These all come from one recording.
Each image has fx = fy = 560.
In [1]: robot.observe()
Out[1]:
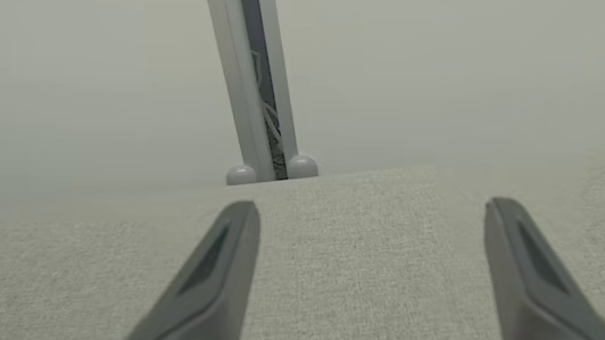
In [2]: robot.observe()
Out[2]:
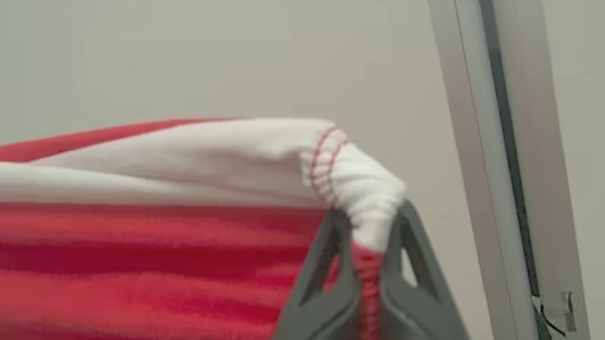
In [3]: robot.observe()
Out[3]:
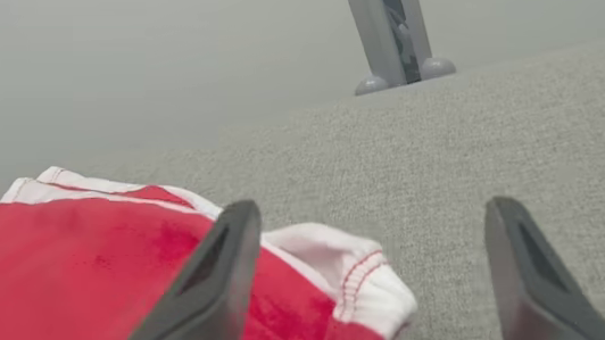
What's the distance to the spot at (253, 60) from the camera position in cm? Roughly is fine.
63

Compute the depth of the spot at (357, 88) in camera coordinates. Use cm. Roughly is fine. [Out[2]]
44

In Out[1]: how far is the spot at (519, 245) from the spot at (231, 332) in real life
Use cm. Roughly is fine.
5

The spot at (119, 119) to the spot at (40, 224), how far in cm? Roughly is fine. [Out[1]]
31

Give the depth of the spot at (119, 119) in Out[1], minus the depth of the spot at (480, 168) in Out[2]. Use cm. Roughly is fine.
28

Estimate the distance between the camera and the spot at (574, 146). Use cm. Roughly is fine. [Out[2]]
39

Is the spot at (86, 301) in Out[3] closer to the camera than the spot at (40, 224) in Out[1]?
yes

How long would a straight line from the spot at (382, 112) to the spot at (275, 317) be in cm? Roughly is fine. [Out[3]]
19

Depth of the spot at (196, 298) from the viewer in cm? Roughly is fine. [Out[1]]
8

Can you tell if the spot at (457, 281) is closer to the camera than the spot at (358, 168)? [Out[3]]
yes

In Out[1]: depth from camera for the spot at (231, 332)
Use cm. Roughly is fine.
9

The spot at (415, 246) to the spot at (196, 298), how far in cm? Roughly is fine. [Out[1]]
24

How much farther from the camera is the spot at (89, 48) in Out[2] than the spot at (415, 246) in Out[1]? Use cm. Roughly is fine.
17

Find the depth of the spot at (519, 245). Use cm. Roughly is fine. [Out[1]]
9

